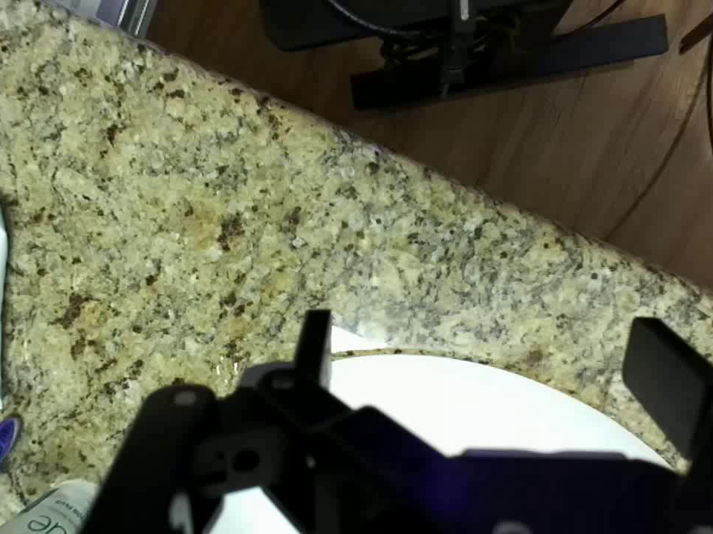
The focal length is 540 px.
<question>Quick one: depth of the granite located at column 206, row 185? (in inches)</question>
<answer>14.5 inches.</answer>
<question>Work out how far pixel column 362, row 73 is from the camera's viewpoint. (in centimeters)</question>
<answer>Approximately 118.3 centimeters.</answer>
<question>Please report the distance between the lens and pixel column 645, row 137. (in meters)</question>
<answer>About 1.125 meters from the camera.</answer>
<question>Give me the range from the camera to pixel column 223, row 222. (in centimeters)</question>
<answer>Estimated at 36.9 centimeters.</answer>
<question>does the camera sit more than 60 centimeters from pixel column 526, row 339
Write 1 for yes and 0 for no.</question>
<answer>0</answer>
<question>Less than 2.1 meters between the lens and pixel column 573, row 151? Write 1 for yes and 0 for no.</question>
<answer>1</answer>
